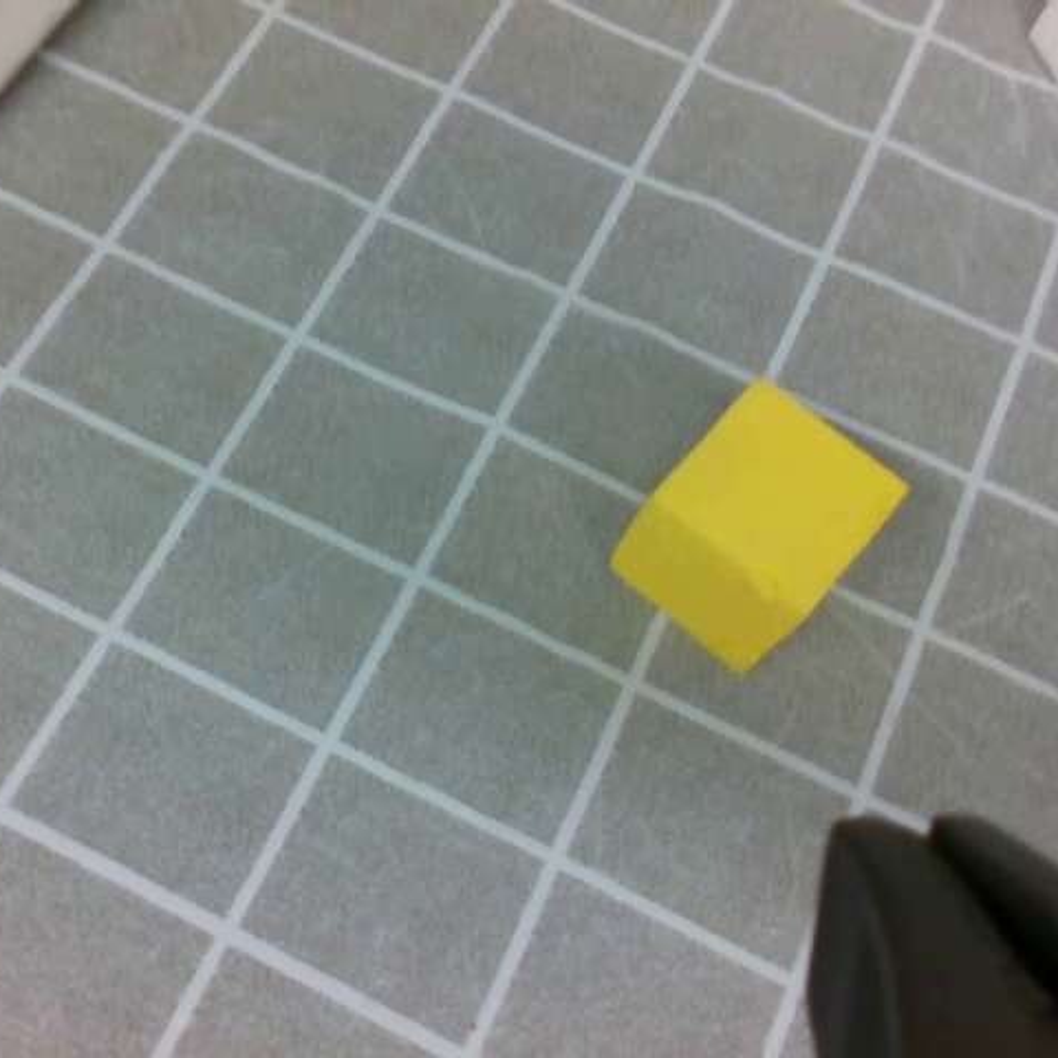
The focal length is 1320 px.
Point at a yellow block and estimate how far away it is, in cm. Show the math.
Pixel: (774, 505)
Endpoints: (677, 620), (832, 430)
Size in the image = √((832 − 677)² + (620 − 430)²) = 245 px
Physical size ≈ 4.7 cm
Distance from the camera = focal length × physical size ÷ size in the image = 1320 × 4.7 ÷ 245 = 25.3 cm
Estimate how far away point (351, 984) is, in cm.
23.8
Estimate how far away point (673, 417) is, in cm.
29.1
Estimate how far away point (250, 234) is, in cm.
30.2
